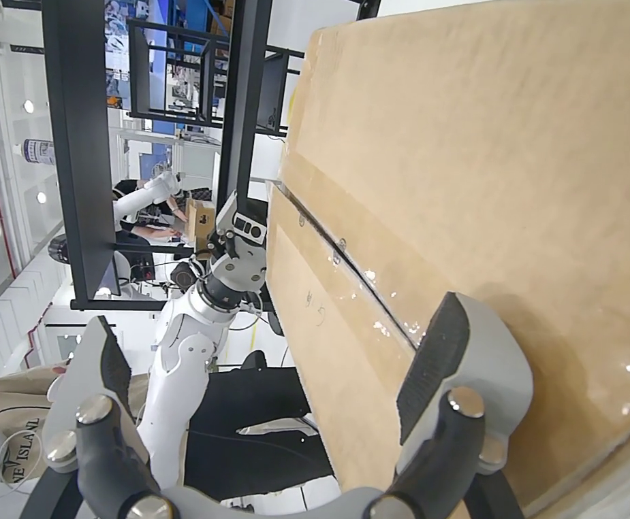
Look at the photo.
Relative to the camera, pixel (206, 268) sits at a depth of 439 millimeters.
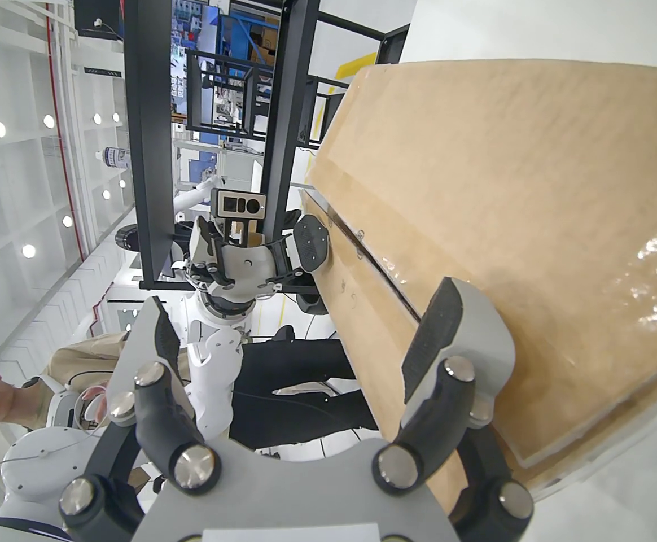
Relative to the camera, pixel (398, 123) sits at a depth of 168 millimeters.
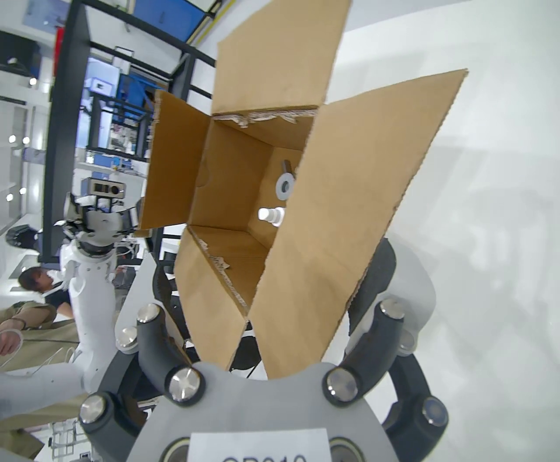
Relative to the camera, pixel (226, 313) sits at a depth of 266 millimeters.
